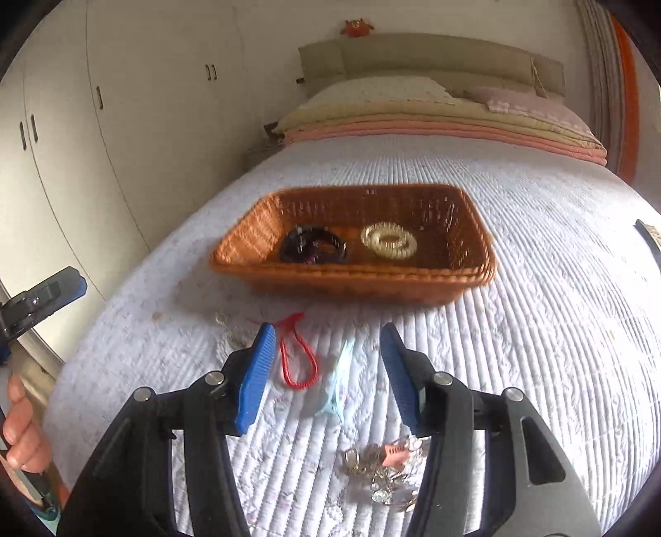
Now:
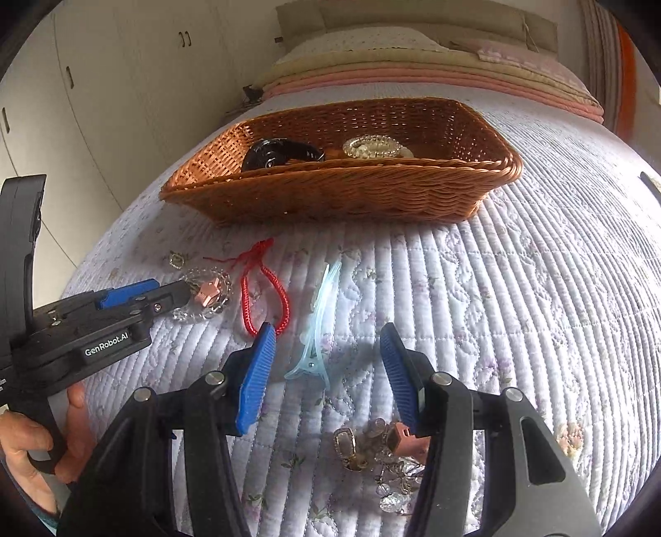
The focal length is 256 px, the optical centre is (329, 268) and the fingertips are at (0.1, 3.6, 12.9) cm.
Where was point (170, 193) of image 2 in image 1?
[220, 268]
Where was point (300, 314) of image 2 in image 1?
[325, 373]
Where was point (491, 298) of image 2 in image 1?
[461, 367]
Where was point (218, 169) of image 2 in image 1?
[255, 240]
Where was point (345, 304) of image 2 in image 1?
[356, 367]
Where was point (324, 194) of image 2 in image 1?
[345, 287]
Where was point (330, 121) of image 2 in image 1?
[351, 202]
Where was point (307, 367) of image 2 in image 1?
[329, 409]
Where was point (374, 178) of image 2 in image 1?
[383, 285]
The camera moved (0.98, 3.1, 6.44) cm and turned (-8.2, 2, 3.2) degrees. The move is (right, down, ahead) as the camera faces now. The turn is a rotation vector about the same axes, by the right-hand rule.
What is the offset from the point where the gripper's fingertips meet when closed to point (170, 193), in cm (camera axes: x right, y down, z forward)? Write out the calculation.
Match in image 1: (220, 268)
Lens distortion: too large to triangulate
Depth ≈ 17.0 cm
Right of the camera ≈ -12.8 cm
Down from the camera ≈ -6.0 cm
Offset = (right, down, depth) - fingertips = (-12.8, -6.0, 17.0) - (0.1, 3.6, 12.9) = (-12.9, -9.6, 4.1) cm
Is that point where the fingertips would close? no
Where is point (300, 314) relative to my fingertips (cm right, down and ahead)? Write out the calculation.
Match in image 1: (325, 373)
Lens distortion: small
With the camera's turn undone = (325, 373) rotated by (8.2, -2, -3.2) degrees = (321, 333)
Shift in x = 321 - 300 = 21 px
Pixels from centre = 321 - 329 = -8 px
Depth = (focal length × move right - pixels from centre × move ahead) / shift = (256 × 0.98 - (-8) × 6.44) / 21 = (250.88 - (-51.52)) / 21 = 302.4 / 21 = 14.4 cm
Right of the camera = (x - centre x) × depth / focal length = (300 - 329) × 14.4 / 256 = -1.6 cm
Down from the camera = (y - centre y) × depth / focal length = (314 - 268) × 14.4 / 256 = 2.6 cm
Offset = (right, down, depth) - fingertips = (-1.6, 2.6, 14.4) - (0.1, 3.6, 12.9) = (-1.7, -1.0, 1.5) cm
Is that point where the fingertips would close? no
